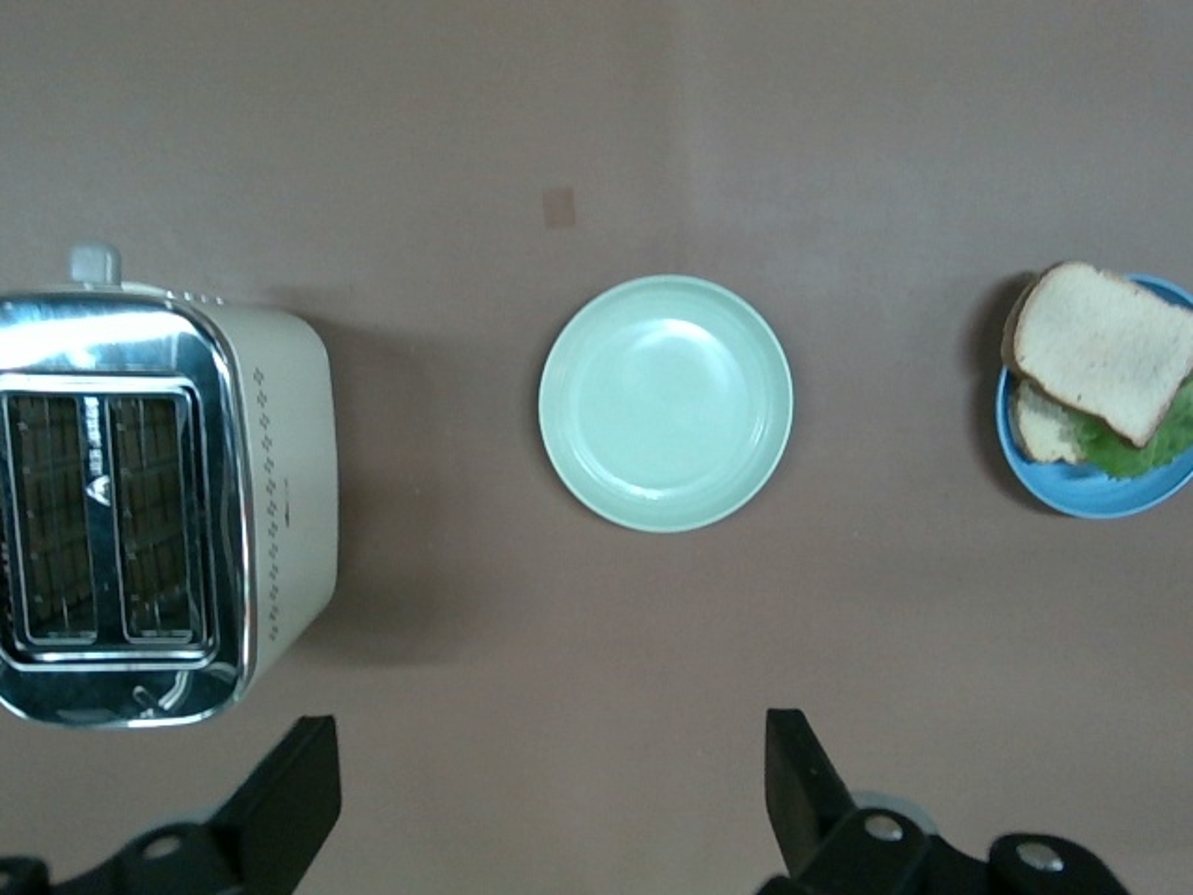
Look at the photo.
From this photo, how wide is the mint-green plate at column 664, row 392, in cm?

Roughly 20.0 centimeters.

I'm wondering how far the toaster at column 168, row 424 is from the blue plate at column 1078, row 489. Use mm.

roughly 680 millimeters

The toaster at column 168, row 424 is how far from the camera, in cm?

Looks like 40.8 centimeters.

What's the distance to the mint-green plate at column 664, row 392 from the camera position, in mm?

Roughly 577 millimeters.

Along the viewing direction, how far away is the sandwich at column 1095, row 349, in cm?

About 56.0 centimeters from the camera.

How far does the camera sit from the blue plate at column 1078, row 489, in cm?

The depth is 60.5 centimeters.

